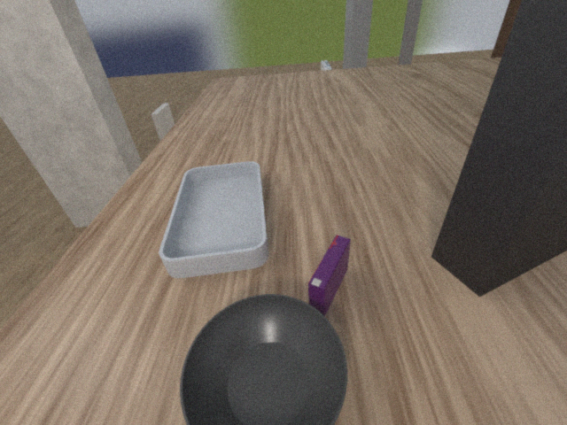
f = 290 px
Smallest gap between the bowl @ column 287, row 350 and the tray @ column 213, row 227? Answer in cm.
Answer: Roughly 5.5 cm
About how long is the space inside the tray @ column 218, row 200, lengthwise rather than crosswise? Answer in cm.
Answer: Roughly 17.3 cm
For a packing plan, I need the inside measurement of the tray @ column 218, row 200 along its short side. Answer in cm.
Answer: Roughly 9.7 cm
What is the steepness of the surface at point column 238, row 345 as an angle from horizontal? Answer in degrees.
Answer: Roughly 39°
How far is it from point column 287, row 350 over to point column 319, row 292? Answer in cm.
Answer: Roughly 4.9 cm
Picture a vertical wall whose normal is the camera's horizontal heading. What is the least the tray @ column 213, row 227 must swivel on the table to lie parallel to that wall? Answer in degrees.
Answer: Roughly 83°
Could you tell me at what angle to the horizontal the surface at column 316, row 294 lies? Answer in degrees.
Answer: Roughly 90°
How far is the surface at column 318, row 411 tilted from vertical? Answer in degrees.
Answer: Roughly 46°
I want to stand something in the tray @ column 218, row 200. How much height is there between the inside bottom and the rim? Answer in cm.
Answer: Roughly 2.2 cm
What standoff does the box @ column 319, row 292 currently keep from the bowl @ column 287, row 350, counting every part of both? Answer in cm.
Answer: Roughly 1.0 cm
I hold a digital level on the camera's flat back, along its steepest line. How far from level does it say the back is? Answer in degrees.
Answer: Roughly 52°
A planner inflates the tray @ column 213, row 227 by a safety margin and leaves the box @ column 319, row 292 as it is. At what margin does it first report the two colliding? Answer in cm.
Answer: Roughly 6.3 cm
